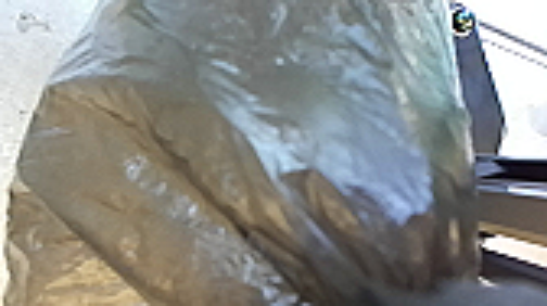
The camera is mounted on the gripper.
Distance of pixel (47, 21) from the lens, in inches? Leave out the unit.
25.9

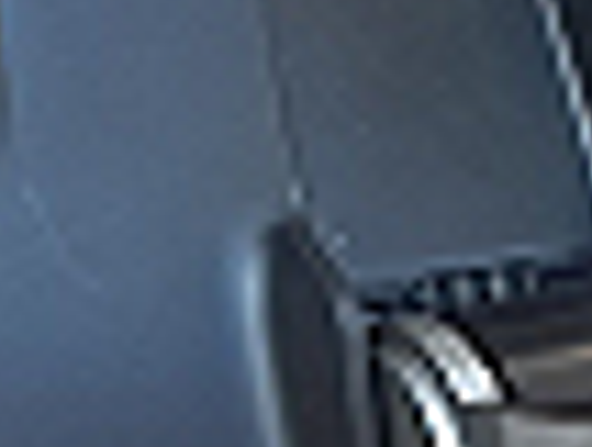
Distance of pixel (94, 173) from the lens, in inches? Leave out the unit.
17.3

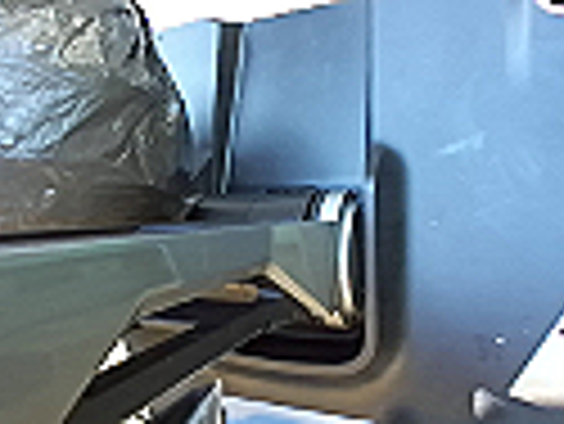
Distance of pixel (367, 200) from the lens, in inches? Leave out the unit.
14.4

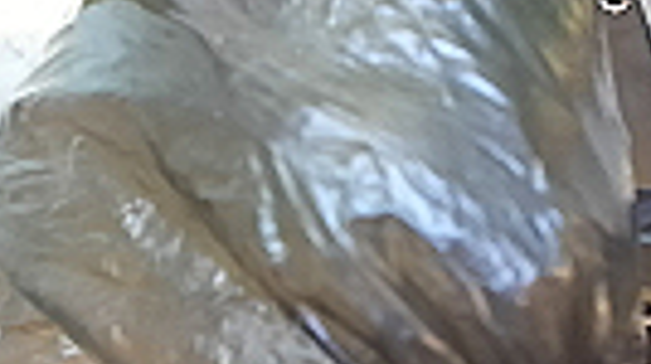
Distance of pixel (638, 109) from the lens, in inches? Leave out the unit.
21.6

